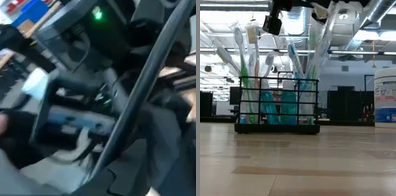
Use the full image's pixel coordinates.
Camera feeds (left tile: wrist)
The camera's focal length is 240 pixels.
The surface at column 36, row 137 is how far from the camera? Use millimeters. Close to 165 mm.
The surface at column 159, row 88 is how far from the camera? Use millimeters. Close to 193 mm.
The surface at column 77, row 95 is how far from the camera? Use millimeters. Close to 167 mm.
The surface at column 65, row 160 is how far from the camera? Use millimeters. Close to 175 mm.
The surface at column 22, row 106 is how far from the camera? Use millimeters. Close to 3502 mm.
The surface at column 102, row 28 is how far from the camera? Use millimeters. Close to 214 mm.
